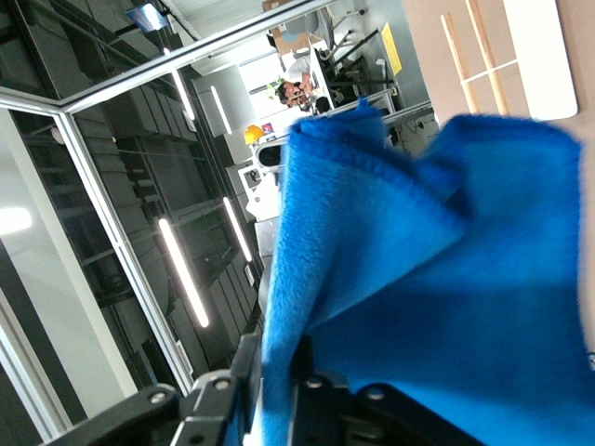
I'm trying to tell which is farther from the camera, the towel seen at (x=446, y=278) or point (x=362, y=162). Tell me briefly.
=> The towel seen at (x=446, y=278), it's more distant.
